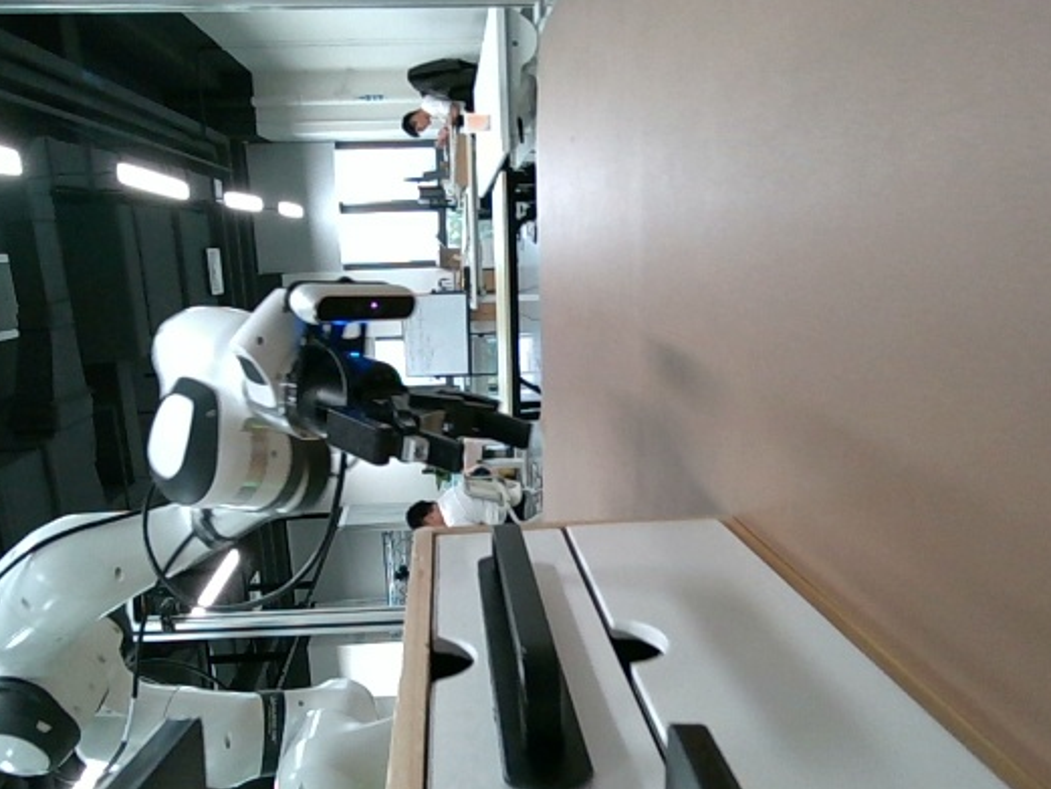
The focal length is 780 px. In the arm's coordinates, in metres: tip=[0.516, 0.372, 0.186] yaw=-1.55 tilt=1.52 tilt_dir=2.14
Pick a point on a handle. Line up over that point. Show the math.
Handle: at (523, 662)
Going straight down, the gripper lands: right of the picture
Gap right in the picture ≈ -0.067 m
Gap up in the picture ≈ -0.067 m
Picture right, in the arm's axes = (cos(yaw), sin(yaw)) = (cos(-1.55), sin(-1.55)) = (0.021, -1.000)
Picture up, in the arm's axes = (-sin(yaw), cos(yaw)) = (1.000, 0.021)
Move = gap right * picture right + gap up * picture up = -0.067 * (0.021, -1.000) + (-0.067) * (1.000, 0.021) = (-0.068, 0.066) m
Goal = tip + move = (0.516, 0.372) + (-0.068, 0.066) = (0.448, 0.438) m
Length of the move = sqrt((-0.068)^2 + 0.066^2) = 0.095 m
Lined up already (within 0.02 m)? 0.095 >= 0.02, so no
